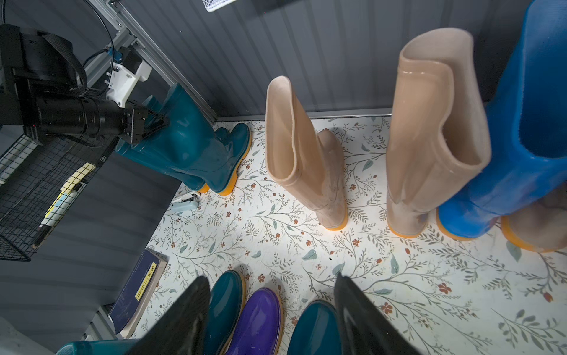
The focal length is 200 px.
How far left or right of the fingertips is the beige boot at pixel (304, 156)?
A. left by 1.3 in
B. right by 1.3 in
B. right by 1.3 in
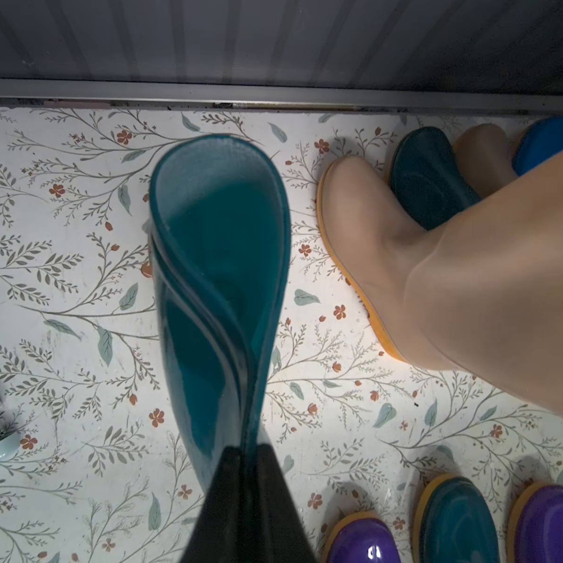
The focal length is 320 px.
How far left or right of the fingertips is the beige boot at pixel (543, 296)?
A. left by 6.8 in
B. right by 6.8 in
B. right by 6.8 in
